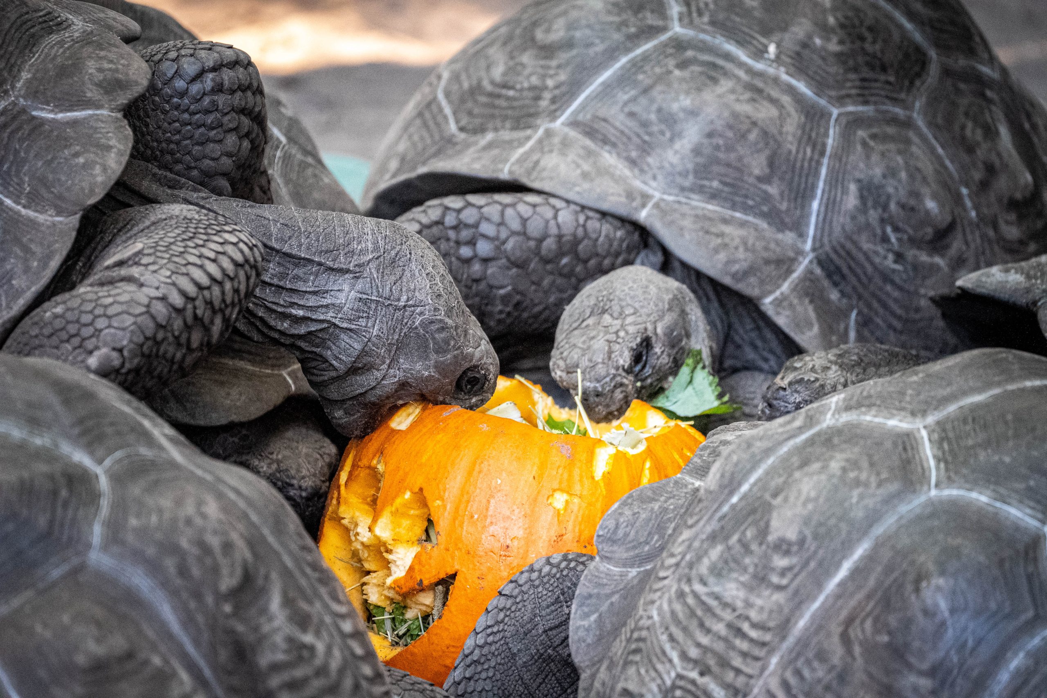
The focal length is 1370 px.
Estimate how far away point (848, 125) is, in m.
1.389
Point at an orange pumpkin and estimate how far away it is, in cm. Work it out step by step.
Location: (479, 506)
Opposite edges: (338, 575), (662, 414)
Size in pixels = √((662 - 338)² + (575 - 414)²) = 362 px
Actual size ≈ 27.0 cm
Depth = focal length · actual size / size in pixels = 1370 · 27.0 / 362 = 102.2 cm
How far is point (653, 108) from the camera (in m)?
1.365
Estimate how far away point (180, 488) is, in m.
0.715
